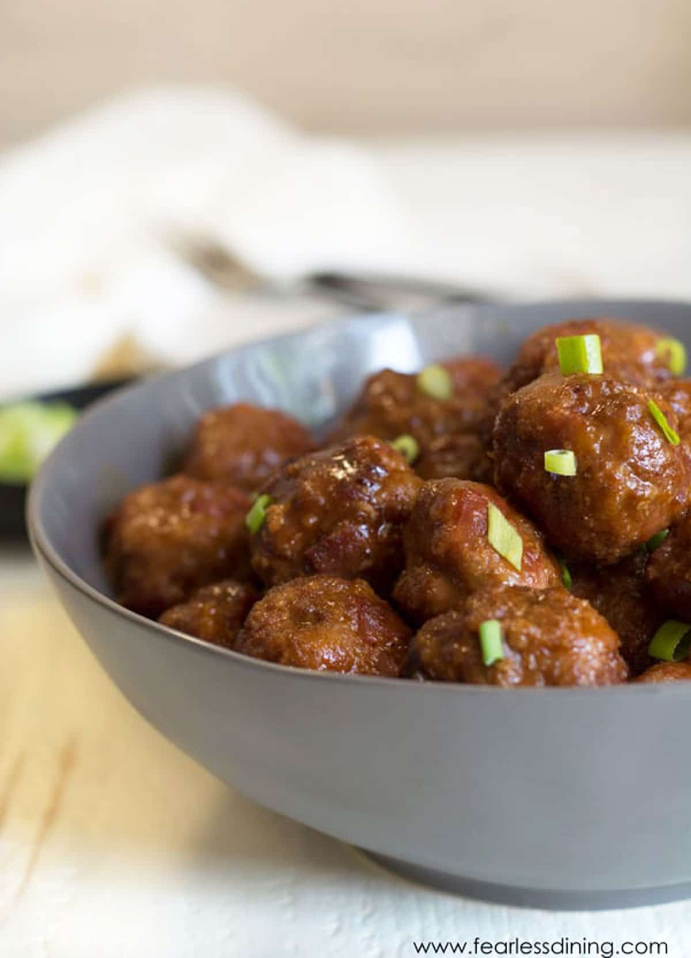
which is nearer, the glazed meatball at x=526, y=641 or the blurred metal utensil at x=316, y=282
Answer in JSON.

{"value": "glazed meatball"}

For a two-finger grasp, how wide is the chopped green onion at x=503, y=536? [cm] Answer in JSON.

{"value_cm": 0.5}

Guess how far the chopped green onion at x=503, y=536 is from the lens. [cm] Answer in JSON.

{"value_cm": 31.8}

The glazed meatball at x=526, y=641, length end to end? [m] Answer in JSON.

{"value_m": 0.035}

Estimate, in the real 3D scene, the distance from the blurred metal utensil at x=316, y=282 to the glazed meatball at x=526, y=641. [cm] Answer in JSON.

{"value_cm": 42.7}

